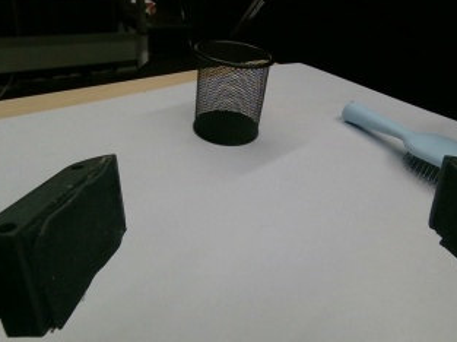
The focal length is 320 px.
Jaw opening for the cup near (219, 111)? No need to be exact.

74 mm

Which is farther away in this picture, the cup near (219, 111) or the brush handle near (358, 116)?

the brush handle

I'm curious how long the cup near (219, 111) is. No need to be exact.

128 mm

